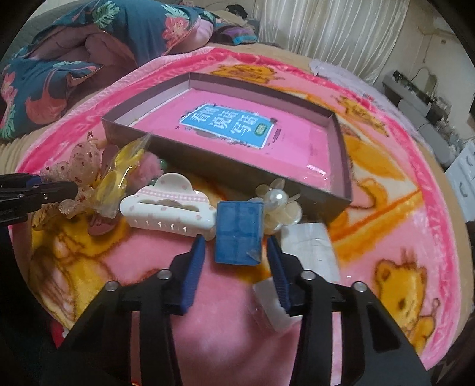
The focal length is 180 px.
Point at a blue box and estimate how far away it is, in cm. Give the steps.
Position in the image: (240, 227)
Edge pixels: (237, 264), (240, 201)
Span in the image = √((240 − 237)² + (264 − 201)²) = 63 px
Physical span ≈ 4.2 cm
Distance = focal length × physical span ÷ span in the image = 180 × 4.2 ÷ 63 = 12.0 cm
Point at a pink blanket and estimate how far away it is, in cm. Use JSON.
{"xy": [383, 240], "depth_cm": 15.9}
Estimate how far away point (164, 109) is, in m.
0.26
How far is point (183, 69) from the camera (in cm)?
41.6
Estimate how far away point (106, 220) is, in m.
0.12
